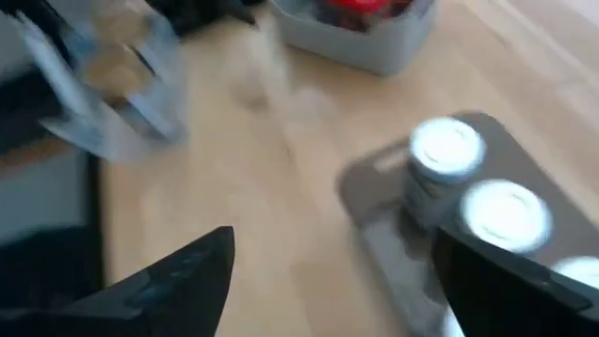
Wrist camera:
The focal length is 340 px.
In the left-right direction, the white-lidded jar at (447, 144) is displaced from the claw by 9 centimeters right.
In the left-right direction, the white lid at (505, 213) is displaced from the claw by 11 centimeters right.
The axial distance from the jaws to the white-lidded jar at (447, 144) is 13 centimeters.
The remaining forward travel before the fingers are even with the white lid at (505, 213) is 9 centimeters.
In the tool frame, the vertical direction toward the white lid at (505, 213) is down.
